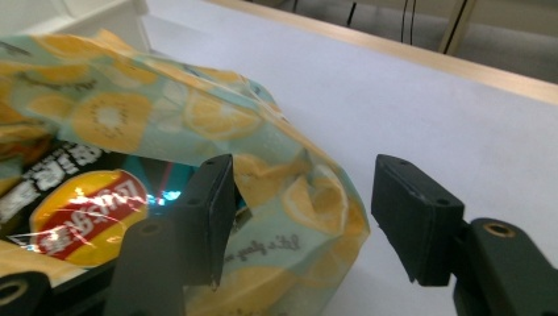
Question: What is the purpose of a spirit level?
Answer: A spirit level is used to check whether a surface is truly horizontal or vertical.

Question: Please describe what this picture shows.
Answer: Black gripper fingers are positioned over a white surface beside an open, fruit-patterned bag or wrapping with a dark, brightly printed package inside it.

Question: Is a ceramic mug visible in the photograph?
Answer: No, none is visible.

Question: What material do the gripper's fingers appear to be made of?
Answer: They appear to be made of black plastic.

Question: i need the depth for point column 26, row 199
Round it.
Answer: 16 cm

